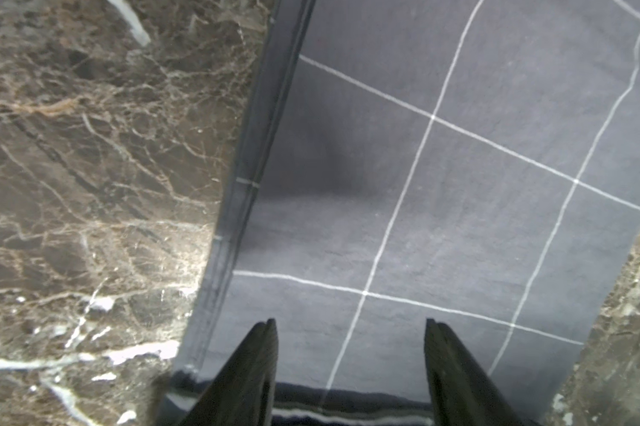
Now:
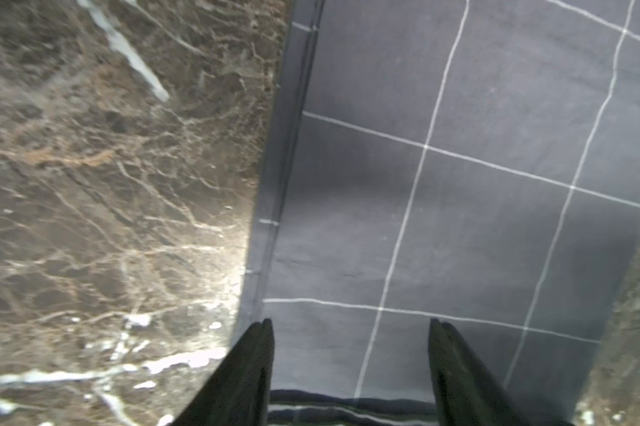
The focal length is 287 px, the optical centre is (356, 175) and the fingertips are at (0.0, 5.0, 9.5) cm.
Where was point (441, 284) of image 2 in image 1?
[433, 272]
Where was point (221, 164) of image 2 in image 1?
[209, 128]
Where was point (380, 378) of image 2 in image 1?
[357, 369]
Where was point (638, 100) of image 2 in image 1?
out of view
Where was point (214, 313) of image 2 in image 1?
[191, 300]
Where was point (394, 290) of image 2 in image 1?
[381, 273]
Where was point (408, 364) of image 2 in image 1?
[388, 356]
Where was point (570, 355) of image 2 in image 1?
[552, 355]
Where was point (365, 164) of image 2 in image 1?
[364, 128]
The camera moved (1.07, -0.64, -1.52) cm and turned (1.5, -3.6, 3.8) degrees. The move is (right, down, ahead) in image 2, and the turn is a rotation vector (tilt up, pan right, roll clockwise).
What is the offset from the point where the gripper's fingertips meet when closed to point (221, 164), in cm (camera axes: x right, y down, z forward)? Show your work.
Same point in image 1: (209, 128)
Lens distortion: small, but non-square pixels can throw off triangulation
Estimated depth ≈ 13.6 cm
Right of the camera = (x - centre x) × depth / focal length = (221 - 356) × 13.6 / 287 = -6.4 cm
Down from the camera = (y - centre y) × depth / focal length = (164 - 175) × 13.6 / 287 = -0.5 cm
From the fingertips = (right, down, depth) - fingertips = (-6.4, -0.5, 13.6) - (0.0, 5.0, 9.5) = (-6.4, -5.5, 4.1) cm
Would the fingertips close on that exact spot? no
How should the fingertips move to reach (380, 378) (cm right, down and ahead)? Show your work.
Same point in image 1: (357, 369)
Lens distortion: small
Corrected for the turn = (357, 369) rotated by (-1.5, 3.6, -3.8) degrees = (389, 380)
Disparity in x = 389 - 380 = 9 px, too small to triangulate
Estimated depth ≈ 16.9 cm
Right of the camera ≈ 1.4 cm
Down from the camera ≈ 11.2 cm
From the fingertips = (right, down, depth) - fingertips = (1.4, 11.2, 16.9) - (0.0, 5.0, 9.5) = (1.4, 6.2, 7.4) cm
Would the fingertips close on that exact spot? no
